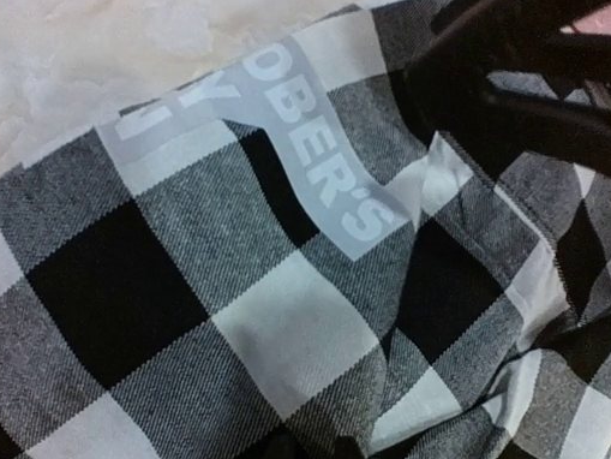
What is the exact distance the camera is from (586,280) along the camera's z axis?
156 millimetres

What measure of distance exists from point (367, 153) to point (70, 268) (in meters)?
0.096

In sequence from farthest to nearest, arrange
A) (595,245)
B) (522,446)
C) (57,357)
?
(595,245)
(522,446)
(57,357)

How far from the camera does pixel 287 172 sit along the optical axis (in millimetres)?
120

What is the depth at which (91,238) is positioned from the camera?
3.87 inches

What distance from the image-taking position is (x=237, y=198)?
113 mm

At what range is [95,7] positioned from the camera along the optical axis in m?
0.145

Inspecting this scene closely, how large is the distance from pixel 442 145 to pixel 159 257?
0.108 metres

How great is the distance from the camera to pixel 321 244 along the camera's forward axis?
4.74 inches

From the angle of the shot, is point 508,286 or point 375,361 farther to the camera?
point 508,286

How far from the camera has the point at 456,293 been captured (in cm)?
13.3

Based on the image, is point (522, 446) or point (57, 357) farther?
point (522, 446)

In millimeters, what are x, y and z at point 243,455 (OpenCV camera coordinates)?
(-17, 61, 97)

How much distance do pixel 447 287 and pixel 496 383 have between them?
0.041 meters

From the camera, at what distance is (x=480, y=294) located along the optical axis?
0.441 ft

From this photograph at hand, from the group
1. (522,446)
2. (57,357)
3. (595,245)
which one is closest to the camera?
(57,357)

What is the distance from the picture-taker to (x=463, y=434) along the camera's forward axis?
4.54 inches

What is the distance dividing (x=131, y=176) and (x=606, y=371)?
197 mm

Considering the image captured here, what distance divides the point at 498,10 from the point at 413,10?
0.108 meters

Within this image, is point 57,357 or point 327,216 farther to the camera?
point 327,216

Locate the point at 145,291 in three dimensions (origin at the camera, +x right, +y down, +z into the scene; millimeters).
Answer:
(-42, 16, 101)

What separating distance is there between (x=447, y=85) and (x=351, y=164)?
57mm

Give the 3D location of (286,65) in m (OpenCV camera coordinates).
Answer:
(-0.006, -0.053, 0.126)
